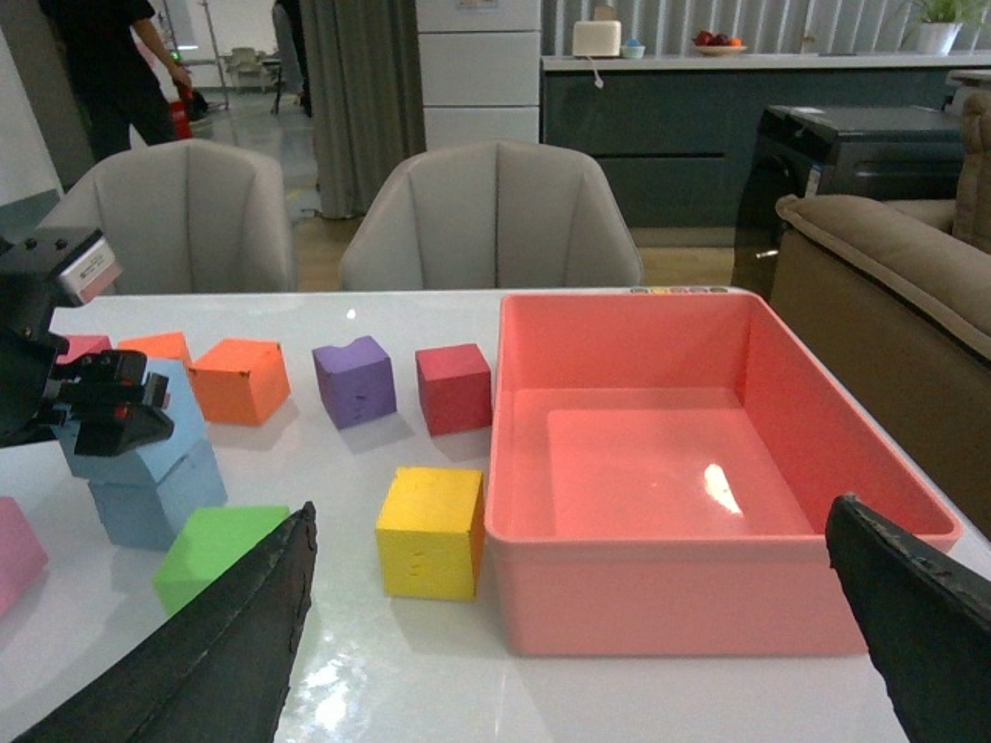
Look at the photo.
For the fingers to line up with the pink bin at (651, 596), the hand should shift 3 in to the right.
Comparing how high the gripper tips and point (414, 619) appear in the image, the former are higher.
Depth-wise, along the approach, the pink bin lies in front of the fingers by 6 in.
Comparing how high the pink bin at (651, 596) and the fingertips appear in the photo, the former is lower.
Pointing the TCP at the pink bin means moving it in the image down.
